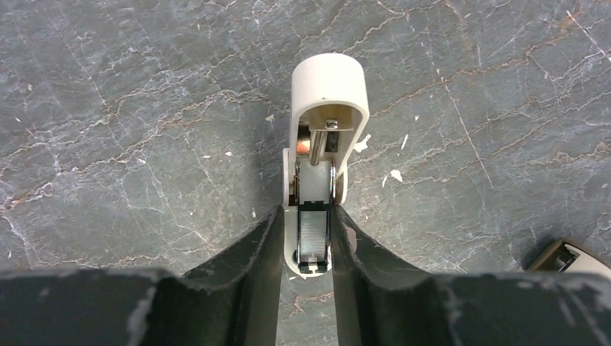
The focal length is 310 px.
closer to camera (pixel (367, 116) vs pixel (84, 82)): pixel (367, 116)
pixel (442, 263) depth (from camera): 17.3cm
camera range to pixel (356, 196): 16.0cm
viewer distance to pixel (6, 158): 14.0cm
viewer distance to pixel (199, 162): 14.9cm
